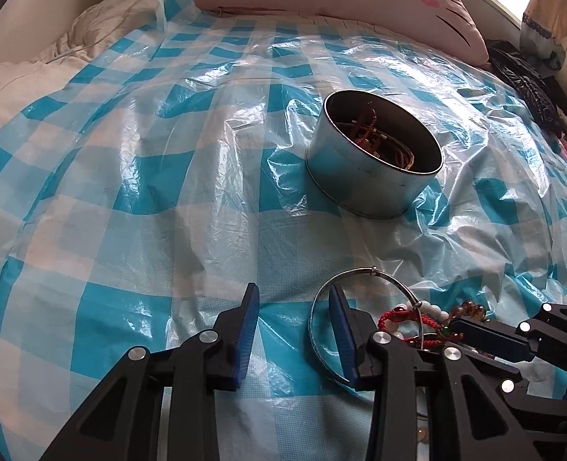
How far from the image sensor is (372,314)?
12.5 cm

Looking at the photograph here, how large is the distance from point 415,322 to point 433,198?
122 millimetres

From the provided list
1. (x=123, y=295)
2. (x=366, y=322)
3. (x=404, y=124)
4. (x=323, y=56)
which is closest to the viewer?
(x=366, y=322)

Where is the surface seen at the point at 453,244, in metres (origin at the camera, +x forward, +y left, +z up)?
(0.160, -0.135, -0.011)

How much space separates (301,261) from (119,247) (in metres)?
0.114

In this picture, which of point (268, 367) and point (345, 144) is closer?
point (268, 367)

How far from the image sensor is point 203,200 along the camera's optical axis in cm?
14.3

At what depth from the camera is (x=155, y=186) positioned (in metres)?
0.157

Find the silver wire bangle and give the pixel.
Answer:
[356, 281]

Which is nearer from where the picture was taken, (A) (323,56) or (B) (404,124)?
(B) (404,124)

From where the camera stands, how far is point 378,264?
0.144 meters

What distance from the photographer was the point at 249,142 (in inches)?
7.01

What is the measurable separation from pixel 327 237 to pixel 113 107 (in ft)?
0.819

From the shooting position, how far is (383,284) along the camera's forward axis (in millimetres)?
135

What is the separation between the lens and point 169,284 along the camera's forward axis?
0.122m

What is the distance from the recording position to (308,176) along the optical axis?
173 millimetres

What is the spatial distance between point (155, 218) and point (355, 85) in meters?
0.300

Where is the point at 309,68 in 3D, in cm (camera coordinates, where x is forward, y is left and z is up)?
(28.9, -3.6, 22.8)
